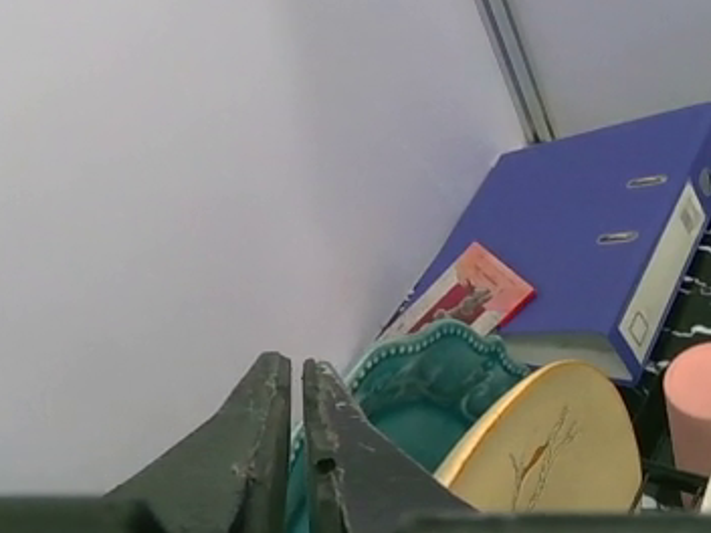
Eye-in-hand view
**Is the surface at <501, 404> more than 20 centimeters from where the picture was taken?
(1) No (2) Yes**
2

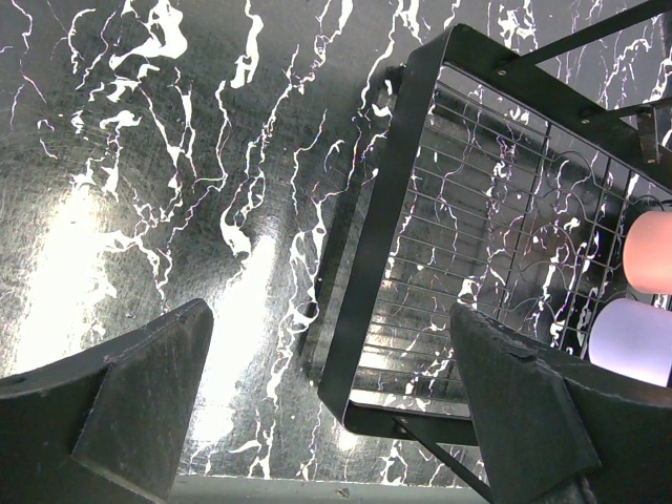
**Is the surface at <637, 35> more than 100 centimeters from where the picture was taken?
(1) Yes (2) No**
2

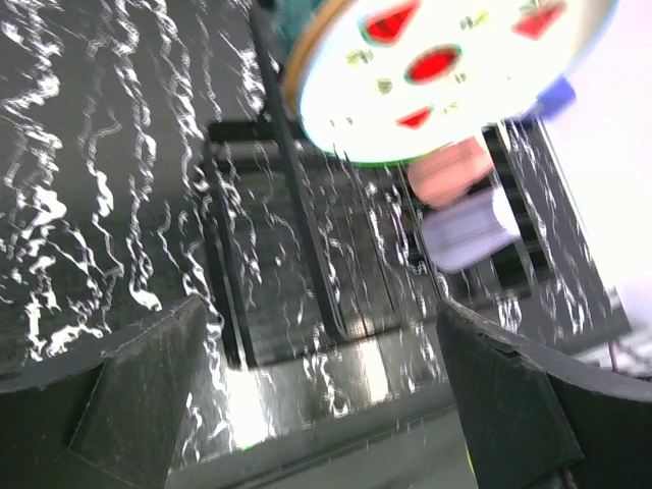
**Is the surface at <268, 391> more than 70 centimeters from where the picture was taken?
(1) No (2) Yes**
1

